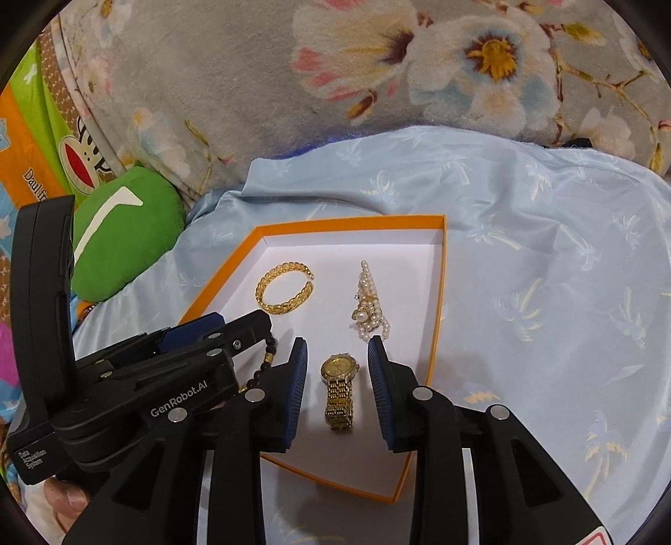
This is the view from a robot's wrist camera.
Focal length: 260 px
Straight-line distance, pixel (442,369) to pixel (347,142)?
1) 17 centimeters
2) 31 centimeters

2

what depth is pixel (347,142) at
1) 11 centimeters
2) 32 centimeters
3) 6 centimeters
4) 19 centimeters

2

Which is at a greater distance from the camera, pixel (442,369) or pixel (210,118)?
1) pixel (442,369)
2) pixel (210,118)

2

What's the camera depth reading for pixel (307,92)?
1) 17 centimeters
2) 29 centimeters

2

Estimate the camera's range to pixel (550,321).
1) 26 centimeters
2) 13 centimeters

2

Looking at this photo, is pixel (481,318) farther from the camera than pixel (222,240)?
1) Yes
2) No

2

